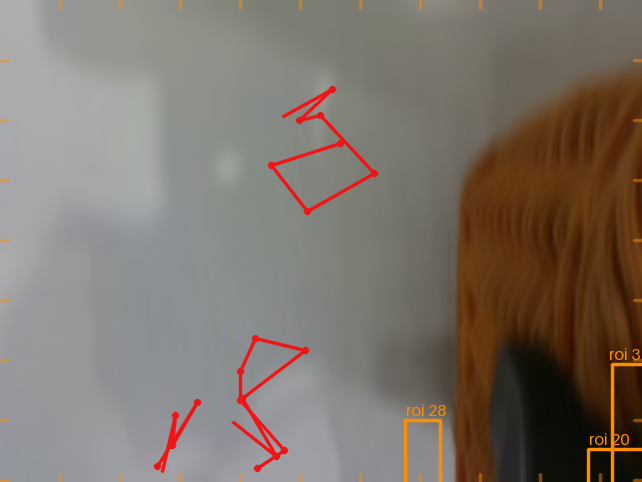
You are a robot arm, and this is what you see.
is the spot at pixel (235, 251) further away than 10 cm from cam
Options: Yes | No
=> Yes
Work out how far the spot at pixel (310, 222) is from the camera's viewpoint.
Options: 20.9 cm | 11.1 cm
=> 20.9 cm
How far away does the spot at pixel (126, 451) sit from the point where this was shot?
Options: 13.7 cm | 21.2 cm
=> 21.2 cm
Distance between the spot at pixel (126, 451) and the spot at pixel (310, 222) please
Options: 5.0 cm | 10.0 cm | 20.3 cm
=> 10.0 cm
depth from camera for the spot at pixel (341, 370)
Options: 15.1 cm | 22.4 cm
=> 22.4 cm
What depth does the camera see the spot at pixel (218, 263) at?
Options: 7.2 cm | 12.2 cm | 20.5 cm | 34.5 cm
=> 20.5 cm
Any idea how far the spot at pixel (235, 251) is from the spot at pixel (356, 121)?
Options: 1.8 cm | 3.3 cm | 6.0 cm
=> 6.0 cm
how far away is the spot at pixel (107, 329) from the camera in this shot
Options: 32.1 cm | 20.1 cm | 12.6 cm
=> 20.1 cm
